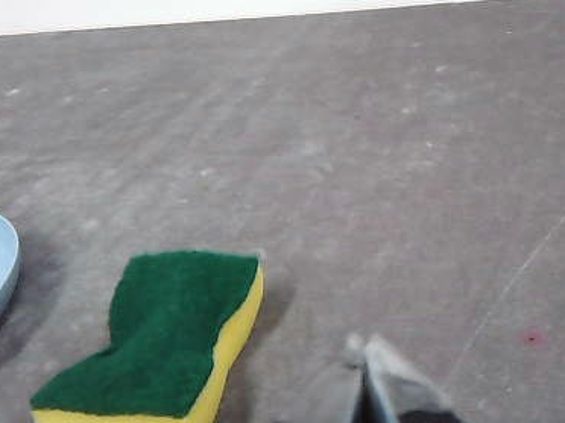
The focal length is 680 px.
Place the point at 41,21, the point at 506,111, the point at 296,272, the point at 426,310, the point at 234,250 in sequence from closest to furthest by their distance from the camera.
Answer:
the point at 426,310
the point at 296,272
the point at 234,250
the point at 506,111
the point at 41,21

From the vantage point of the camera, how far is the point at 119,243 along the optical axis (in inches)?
16.97

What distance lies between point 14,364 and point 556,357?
25.6cm

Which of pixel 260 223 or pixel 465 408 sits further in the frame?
pixel 260 223

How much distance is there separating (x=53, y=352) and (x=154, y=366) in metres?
0.093

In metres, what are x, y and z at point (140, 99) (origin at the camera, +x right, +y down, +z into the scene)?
(-0.127, -0.102, 0.646)

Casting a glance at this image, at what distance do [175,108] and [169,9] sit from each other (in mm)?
287

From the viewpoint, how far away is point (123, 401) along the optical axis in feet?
0.899

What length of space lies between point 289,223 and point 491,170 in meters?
0.131

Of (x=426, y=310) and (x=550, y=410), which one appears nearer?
(x=550, y=410)

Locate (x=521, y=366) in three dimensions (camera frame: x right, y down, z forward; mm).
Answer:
(101, 66, 280)

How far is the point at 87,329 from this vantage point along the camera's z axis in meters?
0.364

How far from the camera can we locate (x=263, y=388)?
0.986 feet

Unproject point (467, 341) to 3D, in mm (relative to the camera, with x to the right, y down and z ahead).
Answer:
(82, 59, 298)

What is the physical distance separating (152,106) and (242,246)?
0.864ft

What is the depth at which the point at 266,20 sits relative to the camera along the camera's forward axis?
804 mm

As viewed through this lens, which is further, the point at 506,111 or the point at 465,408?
the point at 506,111

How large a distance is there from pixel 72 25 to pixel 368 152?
1.866ft

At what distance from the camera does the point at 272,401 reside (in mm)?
293

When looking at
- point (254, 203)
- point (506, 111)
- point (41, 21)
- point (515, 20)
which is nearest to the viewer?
point (254, 203)

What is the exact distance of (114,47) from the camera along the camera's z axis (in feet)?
2.653

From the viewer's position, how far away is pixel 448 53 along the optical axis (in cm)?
61.3

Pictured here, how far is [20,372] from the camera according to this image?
1.132ft
